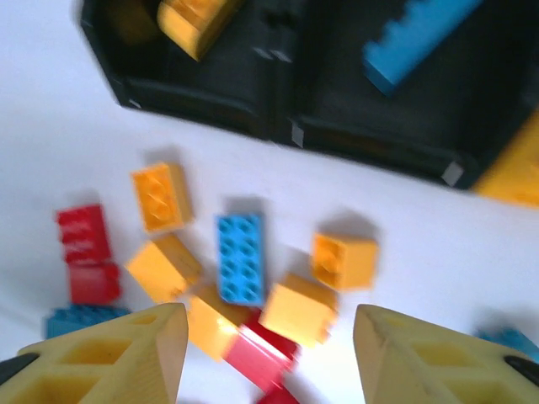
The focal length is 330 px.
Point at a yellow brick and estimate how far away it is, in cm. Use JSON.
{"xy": [163, 267], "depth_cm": 23.7}
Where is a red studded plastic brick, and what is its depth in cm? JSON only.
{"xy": [261, 353], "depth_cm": 22.2}
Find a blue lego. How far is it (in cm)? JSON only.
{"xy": [410, 39], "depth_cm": 18.6}
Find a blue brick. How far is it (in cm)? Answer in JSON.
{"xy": [240, 231], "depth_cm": 23.1}
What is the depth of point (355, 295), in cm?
23.5
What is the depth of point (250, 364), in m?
0.225
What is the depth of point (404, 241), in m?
0.225
